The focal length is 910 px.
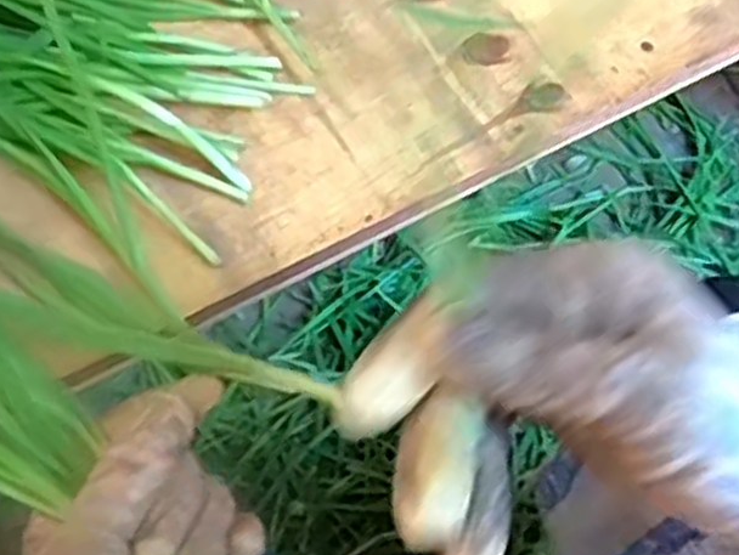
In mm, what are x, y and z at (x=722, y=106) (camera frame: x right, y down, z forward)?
(487, -237, 1249)

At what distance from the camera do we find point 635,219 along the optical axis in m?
1.127

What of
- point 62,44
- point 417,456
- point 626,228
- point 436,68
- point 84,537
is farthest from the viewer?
point 626,228

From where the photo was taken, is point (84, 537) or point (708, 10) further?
point (708, 10)

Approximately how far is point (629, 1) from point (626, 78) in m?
0.053

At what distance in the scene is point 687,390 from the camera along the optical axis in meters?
0.226

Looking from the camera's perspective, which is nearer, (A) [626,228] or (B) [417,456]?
(B) [417,456]

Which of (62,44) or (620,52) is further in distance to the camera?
(620,52)

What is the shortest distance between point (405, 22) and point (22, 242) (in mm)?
218

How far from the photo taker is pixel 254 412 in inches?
38.55

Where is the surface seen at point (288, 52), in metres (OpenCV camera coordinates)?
(-0.041, -0.113, 0.452)

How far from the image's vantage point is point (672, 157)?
119.6cm

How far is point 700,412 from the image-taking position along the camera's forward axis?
22.6cm

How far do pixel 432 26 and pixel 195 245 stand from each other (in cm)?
17.5

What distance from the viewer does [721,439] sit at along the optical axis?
22.9 centimetres

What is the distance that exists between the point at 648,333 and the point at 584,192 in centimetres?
95.3

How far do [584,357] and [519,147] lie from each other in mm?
223

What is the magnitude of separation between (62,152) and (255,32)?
0.400 feet

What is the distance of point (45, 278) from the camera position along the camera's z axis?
1.266 feet

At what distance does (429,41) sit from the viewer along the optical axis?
46.2cm

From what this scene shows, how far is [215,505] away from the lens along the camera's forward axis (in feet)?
1.067

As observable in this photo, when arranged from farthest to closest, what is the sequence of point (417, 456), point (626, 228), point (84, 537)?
1. point (626, 228)
2. point (84, 537)
3. point (417, 456)

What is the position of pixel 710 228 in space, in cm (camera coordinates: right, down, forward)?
(42.1, -6.1, 112.6)
